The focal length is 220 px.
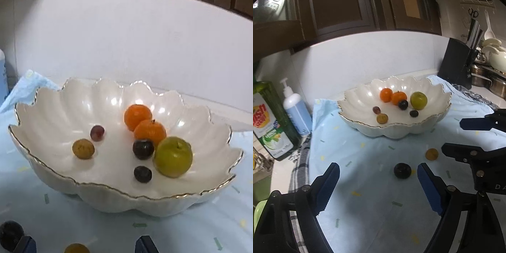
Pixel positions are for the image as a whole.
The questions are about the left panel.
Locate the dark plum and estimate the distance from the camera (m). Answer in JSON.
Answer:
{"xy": [10, 234], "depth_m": 0.150}

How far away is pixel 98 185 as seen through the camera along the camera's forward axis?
14.9 cm

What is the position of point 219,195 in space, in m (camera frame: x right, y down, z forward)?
(0.127, 0.083, 0.265)

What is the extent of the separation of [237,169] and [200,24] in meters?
0.253

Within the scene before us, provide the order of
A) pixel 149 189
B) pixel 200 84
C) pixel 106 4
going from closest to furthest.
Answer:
pixel 149 189, pixel 106 4, pixel 200 84

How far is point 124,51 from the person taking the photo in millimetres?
386

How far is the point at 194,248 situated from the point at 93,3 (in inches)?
15.26

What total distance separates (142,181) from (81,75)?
24.8cm

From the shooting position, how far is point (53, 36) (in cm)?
37.0

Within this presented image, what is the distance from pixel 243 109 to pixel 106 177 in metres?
0.342

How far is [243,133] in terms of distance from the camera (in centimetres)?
40.6

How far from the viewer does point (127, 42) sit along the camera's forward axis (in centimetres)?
37.8

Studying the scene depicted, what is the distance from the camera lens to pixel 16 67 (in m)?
0.395

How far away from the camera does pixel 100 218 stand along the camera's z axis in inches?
8.03

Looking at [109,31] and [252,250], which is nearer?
[252,250]

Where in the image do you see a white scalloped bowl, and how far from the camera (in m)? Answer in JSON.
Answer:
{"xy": [46, 112], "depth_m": 0.307}

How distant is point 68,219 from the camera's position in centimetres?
19.6

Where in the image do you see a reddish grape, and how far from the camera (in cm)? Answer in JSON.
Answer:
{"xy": [98, 133], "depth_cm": 31.9}

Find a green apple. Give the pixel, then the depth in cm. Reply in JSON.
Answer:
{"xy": [173, 156], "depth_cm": 25.3}

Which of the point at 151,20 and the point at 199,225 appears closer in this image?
the point at 199,225

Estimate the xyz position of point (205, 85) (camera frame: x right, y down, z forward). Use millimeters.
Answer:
(155, -86, 410)
